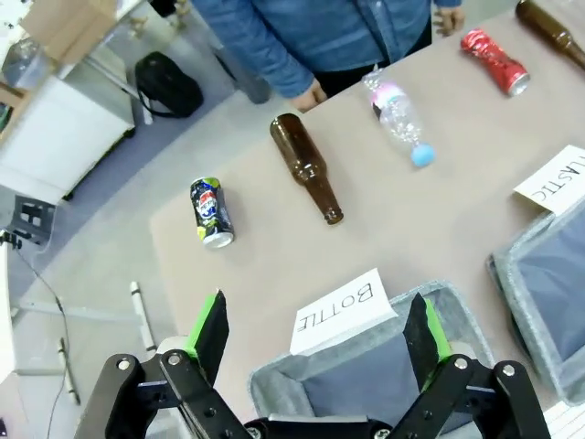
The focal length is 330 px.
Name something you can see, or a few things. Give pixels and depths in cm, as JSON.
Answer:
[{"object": "shiny red can", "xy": [494, 61], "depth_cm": 41.1}, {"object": "dark can", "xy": [211, 213], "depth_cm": 52.1}]

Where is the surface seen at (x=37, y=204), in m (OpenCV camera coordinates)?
(-2.252, -0.177, 2.302)

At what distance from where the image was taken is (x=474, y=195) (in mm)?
422

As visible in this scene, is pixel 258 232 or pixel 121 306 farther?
pixel 121 306

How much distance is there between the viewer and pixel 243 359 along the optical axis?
49.0 centimetres

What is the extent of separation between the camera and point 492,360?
27.8cm

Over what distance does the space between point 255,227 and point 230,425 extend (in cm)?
47.3

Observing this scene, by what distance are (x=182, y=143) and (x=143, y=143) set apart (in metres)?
0.40

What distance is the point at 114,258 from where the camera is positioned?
1.92 meters

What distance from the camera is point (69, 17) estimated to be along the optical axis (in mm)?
1199

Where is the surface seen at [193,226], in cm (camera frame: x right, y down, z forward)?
(-18.2, 0.3, 58.8)

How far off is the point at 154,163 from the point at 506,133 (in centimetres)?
200.8

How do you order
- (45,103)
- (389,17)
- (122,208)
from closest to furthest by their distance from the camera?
1. (389,17)
2. (45,103)
3. (122,208)

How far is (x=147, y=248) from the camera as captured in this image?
1.83 metres

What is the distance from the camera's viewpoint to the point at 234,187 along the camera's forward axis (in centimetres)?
57.4

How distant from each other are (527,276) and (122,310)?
2.02m

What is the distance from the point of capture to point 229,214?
0.56 m

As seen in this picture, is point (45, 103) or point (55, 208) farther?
point (55, 208)
